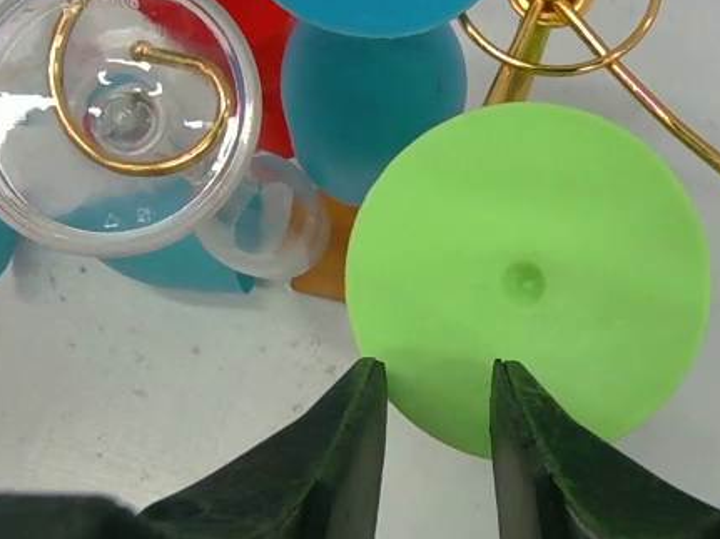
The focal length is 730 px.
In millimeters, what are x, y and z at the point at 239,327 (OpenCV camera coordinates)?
(-79, 39, 502)

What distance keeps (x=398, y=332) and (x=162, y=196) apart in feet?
0.22

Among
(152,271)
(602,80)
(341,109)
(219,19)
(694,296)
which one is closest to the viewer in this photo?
(694,296)

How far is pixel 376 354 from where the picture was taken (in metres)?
0.15

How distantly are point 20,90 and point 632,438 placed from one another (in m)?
0.42

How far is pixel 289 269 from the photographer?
0.35 meters

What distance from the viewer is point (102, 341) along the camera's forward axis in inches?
19.94

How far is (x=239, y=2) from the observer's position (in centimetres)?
36.2

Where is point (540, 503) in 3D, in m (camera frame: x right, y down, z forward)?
(0.019, 0.025, 0.075)

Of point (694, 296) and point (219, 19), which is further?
point (219, 19)

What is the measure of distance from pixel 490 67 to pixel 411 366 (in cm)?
41.8

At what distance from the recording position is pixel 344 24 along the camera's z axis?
0.18 metres

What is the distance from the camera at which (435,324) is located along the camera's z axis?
5.86 inches

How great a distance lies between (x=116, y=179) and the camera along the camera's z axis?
0.18 metres

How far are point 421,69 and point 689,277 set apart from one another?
6.34 inches

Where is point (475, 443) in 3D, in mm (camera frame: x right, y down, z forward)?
(24, 36, 149)

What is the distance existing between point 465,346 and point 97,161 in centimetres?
9.8

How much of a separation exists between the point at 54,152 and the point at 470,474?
0.37 metres

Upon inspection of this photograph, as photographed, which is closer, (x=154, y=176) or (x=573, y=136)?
(x=573, y=136)

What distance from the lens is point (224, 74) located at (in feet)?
0.58

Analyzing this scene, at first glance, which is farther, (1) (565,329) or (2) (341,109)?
(2) (341,109)

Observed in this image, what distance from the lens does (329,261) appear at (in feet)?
1.55

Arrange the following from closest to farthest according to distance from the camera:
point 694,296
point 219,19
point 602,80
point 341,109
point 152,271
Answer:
point 694,296 → point 219,19 → point 341,109 → point 152,271 → point 602,80
